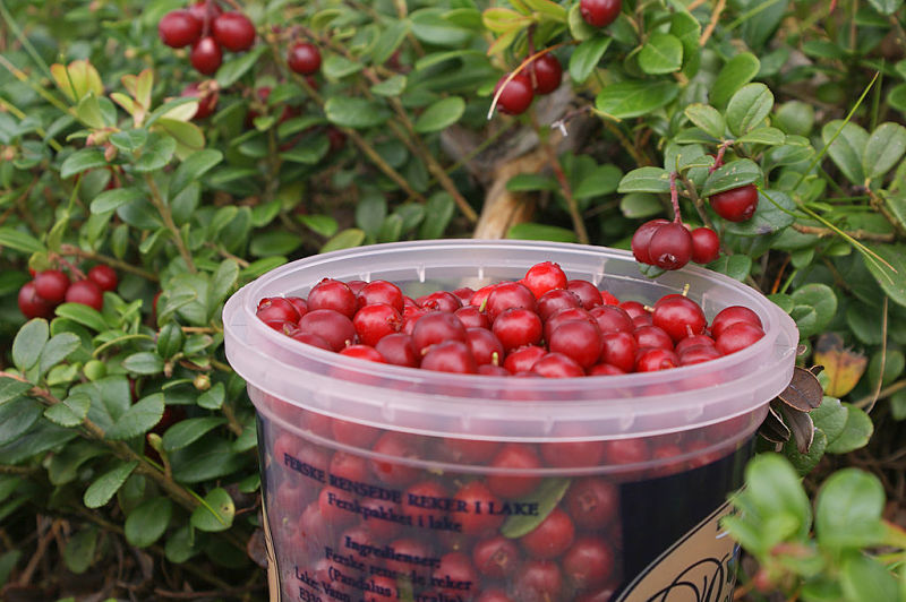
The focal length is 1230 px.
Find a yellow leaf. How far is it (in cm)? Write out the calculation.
Location: (838, 364)
Endpoints: (825, 334), (851, 389)
Span in the image = sqrt((851 - 825)^2 + (389 - 334)^2) = 61 px
Actual span ≈ 1.6 cm
Depth = focal length * actual span / span in the image = 1230 * 1.6 / 61 = 32.3 cm
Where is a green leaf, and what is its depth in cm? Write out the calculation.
Location: (849, 510)
Endpoints: (842, 547), (859, 470)
Span in the image = sqrt((859 - 842)^2 + (547 - 470)^2) = 79 px
Actual span ≈ 1.2 cm
Depth = focal length * actual span / span in the image = 1230 * 1.2 / 79 = 18.7 cm
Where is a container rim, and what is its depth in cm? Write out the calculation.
Location: (499, 393)
Endpoints: (228, 338), (789, 370)
Span in the image = sqrt((789 - 228)^2 + (370 - 338)^2) = 562 px
Actual span ≈ 10.6 cm
Depth = focal length * actual span / span in the image = 1230 * 10.6 / 562 = 23.2 cm
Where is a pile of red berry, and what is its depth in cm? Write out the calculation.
Location: (512, 327)
Endpoints: (257, 314), (763, 334)
Span in the image = sqrt((763 - 257)^2 + (334 - 314)^2) = 506 px
Actual span ≈ 10.7 cm
Depth = focal length * actual span / span in the image = 1230 * 10.7 / 506 = 26.0 cm
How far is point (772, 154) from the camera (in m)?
0.30
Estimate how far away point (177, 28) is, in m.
0.38
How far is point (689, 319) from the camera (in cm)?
26.9
